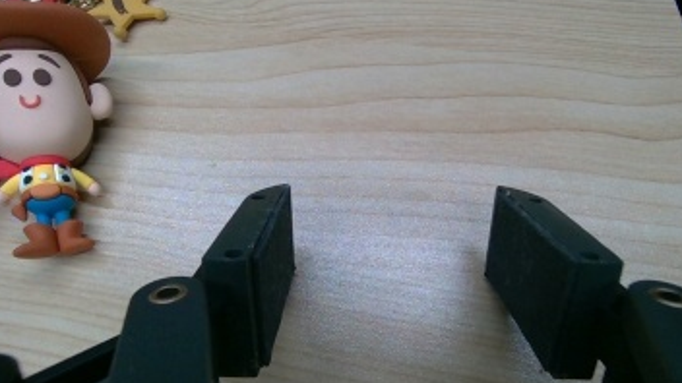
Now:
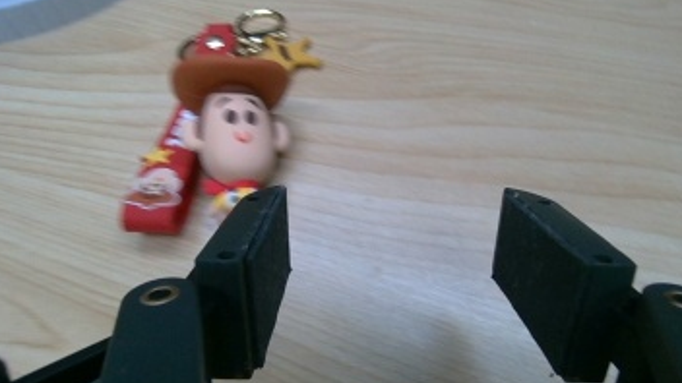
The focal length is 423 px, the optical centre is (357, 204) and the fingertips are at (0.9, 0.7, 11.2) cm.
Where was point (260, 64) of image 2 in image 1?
[50, 9]
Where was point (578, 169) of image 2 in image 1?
[459, 105]
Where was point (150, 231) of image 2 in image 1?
out of view
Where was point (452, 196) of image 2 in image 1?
[312, 150]
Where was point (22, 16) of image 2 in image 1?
out of view
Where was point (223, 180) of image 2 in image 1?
[15, 159]
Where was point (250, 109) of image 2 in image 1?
[42, 67]
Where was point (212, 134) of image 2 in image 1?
out of view
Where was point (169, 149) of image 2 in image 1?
out of view
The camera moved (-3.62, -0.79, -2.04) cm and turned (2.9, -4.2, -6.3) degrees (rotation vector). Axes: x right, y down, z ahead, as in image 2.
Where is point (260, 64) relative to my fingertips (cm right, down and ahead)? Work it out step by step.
In image 1: (50, 9)
Lens distortion: small
Without the rotation = (50, 9) rotated by (-2.9, 4.2, 6.3) degrees = (121, 14)
Shift in x = 121 − 260 = -139 px
Pixels from centre = 121 − 357 = -236 px
Depth = (focal length × move right − pixels from centre × move ahead) ÷ shift = (423 × (-3.62) − (-236) × (-2.04)) ÷ (-139) = (-1531.26 − 481.44) ÷ (-139) = -2012.7 ÷ (-139) = 14.5 cm
Right of the camera = (x − centre x) × depth ÷ focal length = (260 − 357) × 14.5 ÷ 423 = -3.3 cm
Down from the camera = (y − centre y) × depth ÷ focal length = (64 − 204) × 14.5 ÷ 423 = -4.8 cm
From the fingertips = (right, down, depth) − fingertips = (-3.3, -4.8, 14.5) − (0.9, 0.7, 11.2) = (-4.2, -5.5, 3.3) cm
Would closing now pinch that exact spot? no
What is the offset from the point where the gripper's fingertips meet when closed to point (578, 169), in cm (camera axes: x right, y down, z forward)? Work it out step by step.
In image 1: (459, 105)
Lens distortion: small
Without the rotation = (459, 105) rotated by (-2.9, 4.2, 6.3) degrees = (501, 139)
Shift in x = 501 − 578 = -77 px
Pixels from centre = 501 − 357 = 144 px
Depth = (focal length × move right − pixels from centre × move ahead) ÷ shift = (423 × (-3.62) − 144 × (-2.04)) ÷ (-77) = (-1531.26 − (-293.76)) ÷ (-77) = -1237.5 ÷ (-77) = 16.1 cm
Right of the camera = (x − centre x) × depth ÷ focal length = (578 − 357) × 16.1 ÷ 423 = 8.4 cm
Down from the camera = (y − centre y) × depth ÷ focal length = (169 − 204) × 16.1 ÷ 423 = -1.3 cm
From the fingertips = (right, down, depth) − fingertips = (8.4, -1.3, 16.1) − (0.9, 0.7, 11.2) = (7.5, -2.0, 4.9) cm
Would closing now pinch that exact spot? no
